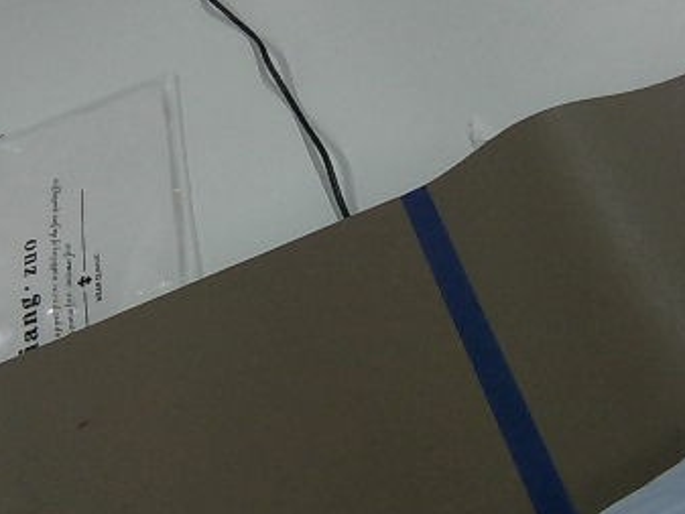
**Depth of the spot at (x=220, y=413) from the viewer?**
31.0 cm

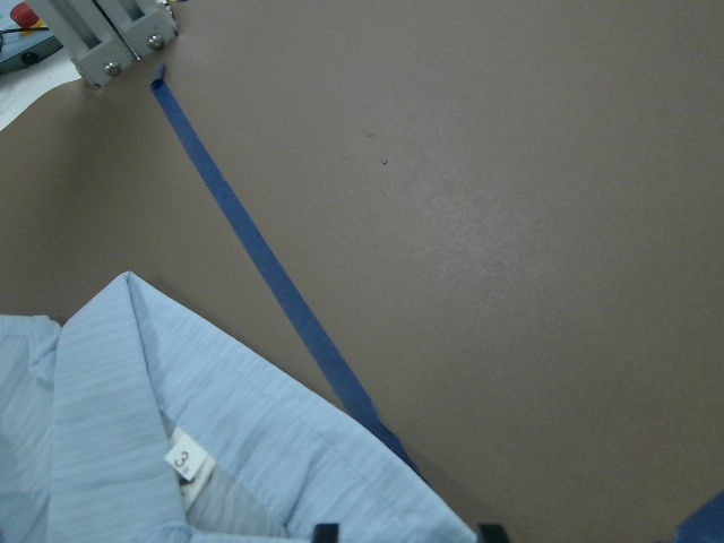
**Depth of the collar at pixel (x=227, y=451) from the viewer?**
20.0 cm

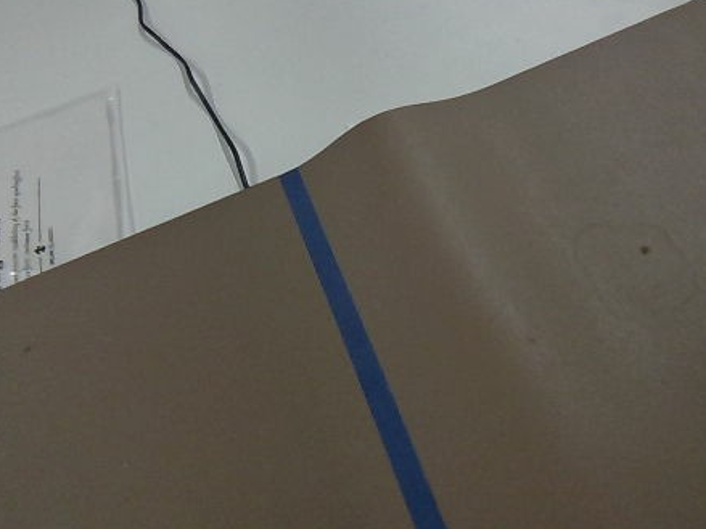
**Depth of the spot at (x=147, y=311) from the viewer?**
33.6 cm

